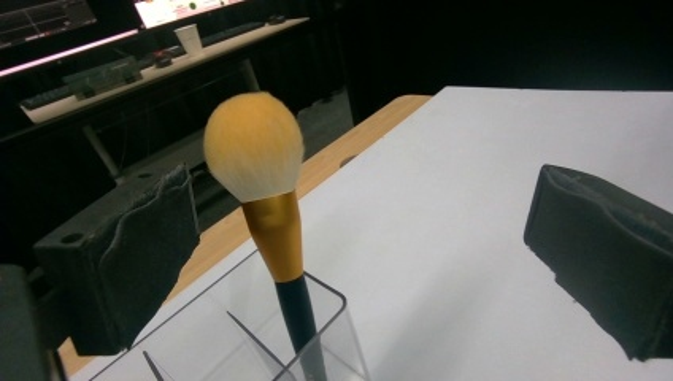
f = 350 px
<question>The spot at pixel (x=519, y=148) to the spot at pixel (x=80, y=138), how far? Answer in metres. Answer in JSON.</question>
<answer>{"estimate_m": 1.84}</answer>
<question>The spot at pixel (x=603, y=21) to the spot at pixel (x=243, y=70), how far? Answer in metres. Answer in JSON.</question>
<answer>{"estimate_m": 1.45}</answer>
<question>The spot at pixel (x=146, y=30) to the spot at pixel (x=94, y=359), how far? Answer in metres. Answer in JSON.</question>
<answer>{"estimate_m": 1.48}</answer>
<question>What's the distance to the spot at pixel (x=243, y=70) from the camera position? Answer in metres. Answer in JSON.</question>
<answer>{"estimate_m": 1.70}</answer>
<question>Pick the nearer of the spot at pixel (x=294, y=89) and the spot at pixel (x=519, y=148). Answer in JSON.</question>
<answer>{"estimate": "spot at pixel (x=519, y=148)"}</answer>
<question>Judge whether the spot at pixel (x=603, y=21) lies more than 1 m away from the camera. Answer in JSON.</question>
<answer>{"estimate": false}</answer>
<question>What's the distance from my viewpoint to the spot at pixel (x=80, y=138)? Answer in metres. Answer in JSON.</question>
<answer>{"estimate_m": 1.58}</answer>
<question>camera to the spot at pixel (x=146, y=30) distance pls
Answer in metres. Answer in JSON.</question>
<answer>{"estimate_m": 1.40}</answer>
